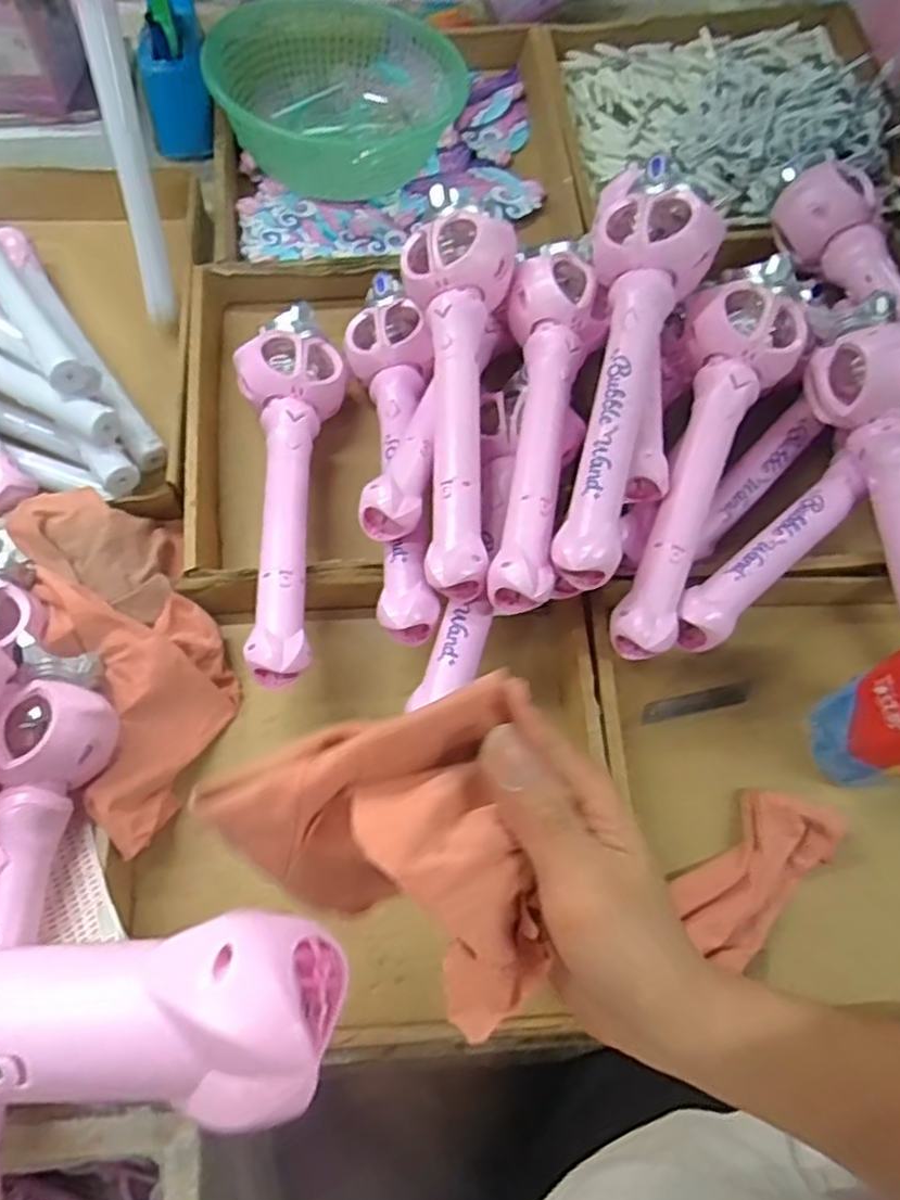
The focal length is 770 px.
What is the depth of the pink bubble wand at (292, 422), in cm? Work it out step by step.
Endpoints: (289, 307), (304, 670)
Physical span ≈ 31.1 cm
Span in pixels = √((304 - 289)² + (670 - 307)²) = 363 px
Distance from the camera = focal length × physical span / span in pixels = 770 × 31.1 / 363 = 66.0 cm
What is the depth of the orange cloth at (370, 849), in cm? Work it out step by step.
Endpoints: (201, 790), (495, 1032)
Physical span ≈ 12.1 cm
Span in pixels = √((495 - 201)² + (1032 - 790)²) = 381 px
Distance from the camera = focal length × physical span / span in pixels = 770 × 12.1 / 381 = 24.5 cm
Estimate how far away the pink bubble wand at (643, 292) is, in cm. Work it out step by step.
Endpoints: (670, 184), (577, 590)
Physical span ≈ 32.8 cm
Span in pixels = √((670 - 577)² + (590 - 184)²) = 417 px
Distance from the camera = focal length × physical span / span in pixels = 770 × 32.8 / 417 = 60.6 cm
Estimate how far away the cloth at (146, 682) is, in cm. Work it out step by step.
Endpoints: (40, 493), (142, 852)
Physical span ≈ 30.0 cm
Span in pixels = √((142 - 40)² + (852 - 493)²) = 373 px
Distance from the camera = focal length × physical span / span in pixels = 770 × 30.0 / 373 = 61.9 cm
